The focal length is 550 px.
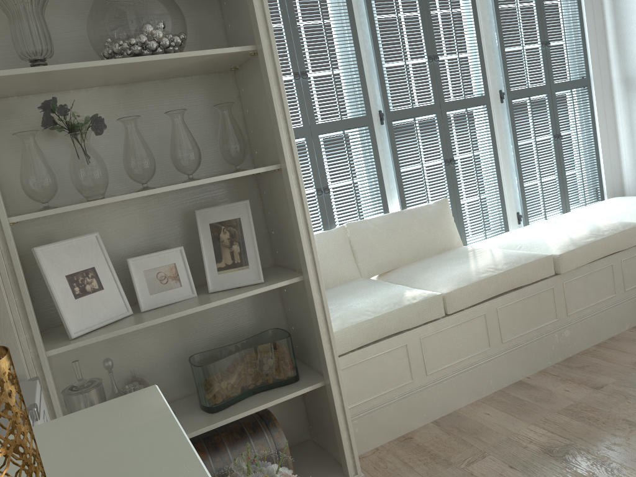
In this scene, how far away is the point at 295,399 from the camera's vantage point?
2368 mm

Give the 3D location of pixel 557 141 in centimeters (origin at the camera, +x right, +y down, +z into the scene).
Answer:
(177, -71, 407)

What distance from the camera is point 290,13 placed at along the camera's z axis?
3.11 metres

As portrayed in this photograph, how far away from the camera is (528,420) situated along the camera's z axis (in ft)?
8.49

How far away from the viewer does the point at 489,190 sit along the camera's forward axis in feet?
12.5

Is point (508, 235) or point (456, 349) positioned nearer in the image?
point (456, 349)

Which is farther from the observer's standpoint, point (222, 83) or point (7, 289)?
point (222, 83)

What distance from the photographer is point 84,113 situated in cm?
195

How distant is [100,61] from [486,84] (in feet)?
9.23

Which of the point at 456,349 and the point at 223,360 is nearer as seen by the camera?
the point at 223,360

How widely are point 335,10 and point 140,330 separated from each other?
219 centimetres

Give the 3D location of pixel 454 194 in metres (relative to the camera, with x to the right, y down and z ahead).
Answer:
(0.91, -0.30, 3.69)

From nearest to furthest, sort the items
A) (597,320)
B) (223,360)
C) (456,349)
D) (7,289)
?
(7,289), (223,360), (456,349), (597,320)

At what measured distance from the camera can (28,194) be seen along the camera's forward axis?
173 centimetres

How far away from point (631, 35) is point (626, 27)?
3.1 inches

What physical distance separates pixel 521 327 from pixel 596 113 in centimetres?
222

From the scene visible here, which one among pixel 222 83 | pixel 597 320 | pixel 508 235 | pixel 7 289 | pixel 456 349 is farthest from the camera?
pixel 508 235

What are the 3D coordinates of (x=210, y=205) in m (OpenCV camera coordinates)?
(-0.42, -0.13, 2.17)

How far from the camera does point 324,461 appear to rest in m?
2.21

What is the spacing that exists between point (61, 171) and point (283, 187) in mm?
778

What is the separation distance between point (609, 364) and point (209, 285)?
225 centimetres

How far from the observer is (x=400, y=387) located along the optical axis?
8.73ft

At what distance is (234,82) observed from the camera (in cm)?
218
